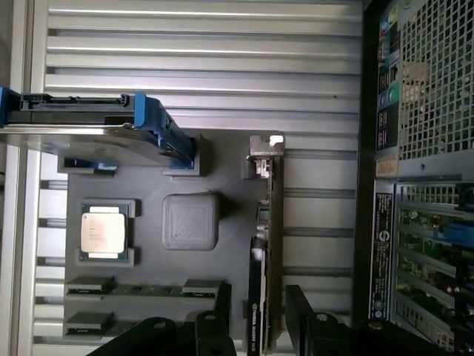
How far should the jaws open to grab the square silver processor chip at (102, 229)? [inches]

Approx. 1.7in.

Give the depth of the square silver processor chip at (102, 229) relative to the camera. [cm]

Approx. 27.5cm.

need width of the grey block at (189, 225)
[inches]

Approx. 1.1in.

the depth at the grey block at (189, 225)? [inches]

Approx. 5.9in.

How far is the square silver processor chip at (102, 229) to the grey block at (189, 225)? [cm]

Approx. 16.4cm.

